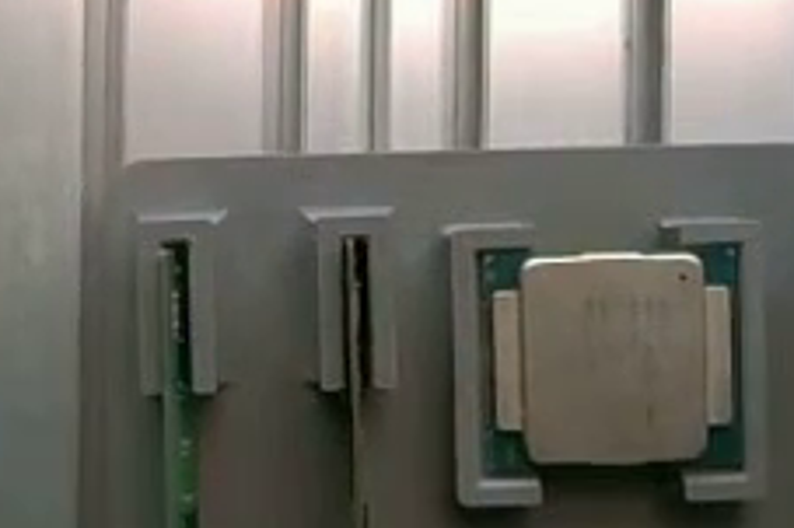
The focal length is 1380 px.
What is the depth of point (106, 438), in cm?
30.3
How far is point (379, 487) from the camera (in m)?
0.296
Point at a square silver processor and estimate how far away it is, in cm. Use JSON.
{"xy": [613, 323], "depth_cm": 28.3}
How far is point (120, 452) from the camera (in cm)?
30.2
